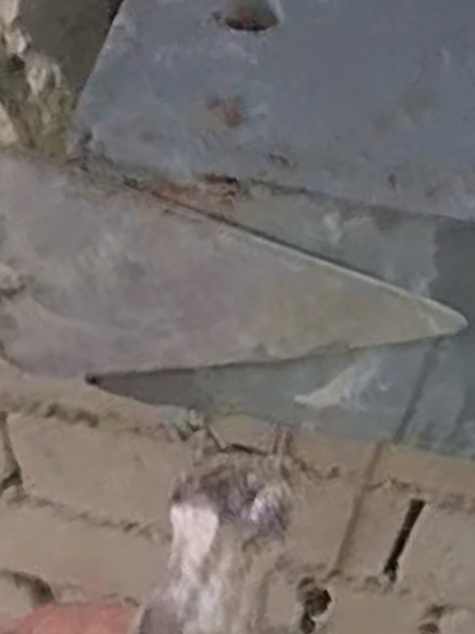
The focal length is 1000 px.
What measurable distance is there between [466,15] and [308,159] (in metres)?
0.090

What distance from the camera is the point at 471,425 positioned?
0.343 meters

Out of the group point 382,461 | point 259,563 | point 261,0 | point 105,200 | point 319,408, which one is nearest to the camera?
point 105,200

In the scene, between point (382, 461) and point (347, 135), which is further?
point (382, 461)

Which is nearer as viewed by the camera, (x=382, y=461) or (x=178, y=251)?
(x=178, y=251)

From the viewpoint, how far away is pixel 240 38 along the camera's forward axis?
0.299m

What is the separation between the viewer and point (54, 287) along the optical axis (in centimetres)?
31.2

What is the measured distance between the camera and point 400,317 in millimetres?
302

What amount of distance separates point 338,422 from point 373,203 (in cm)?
11.1

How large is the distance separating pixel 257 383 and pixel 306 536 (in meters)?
0.725

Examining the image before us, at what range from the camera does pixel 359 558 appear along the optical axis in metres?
1.069

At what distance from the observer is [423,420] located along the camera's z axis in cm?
34.5

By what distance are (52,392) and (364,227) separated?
27.82 inches

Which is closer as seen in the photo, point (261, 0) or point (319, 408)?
point (261, 0)

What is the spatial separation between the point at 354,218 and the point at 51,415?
73.0 cm

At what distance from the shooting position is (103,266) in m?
0.302

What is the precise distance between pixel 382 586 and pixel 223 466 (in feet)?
0.853

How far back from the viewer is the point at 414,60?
30.0 cm

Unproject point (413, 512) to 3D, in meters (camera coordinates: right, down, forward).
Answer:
(0.165, 0.180, 0.968)

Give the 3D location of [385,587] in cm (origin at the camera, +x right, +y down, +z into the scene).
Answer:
(15.6, 28.2, 110.4)

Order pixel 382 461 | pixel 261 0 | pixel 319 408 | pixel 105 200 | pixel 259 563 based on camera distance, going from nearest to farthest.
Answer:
pixel 105 200
pixel 261 0
pixel 319 408
pixel 382 461
pixel 259 563

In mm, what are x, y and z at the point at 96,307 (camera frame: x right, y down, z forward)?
(-45, -3, 319)

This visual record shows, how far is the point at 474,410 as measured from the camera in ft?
1.101
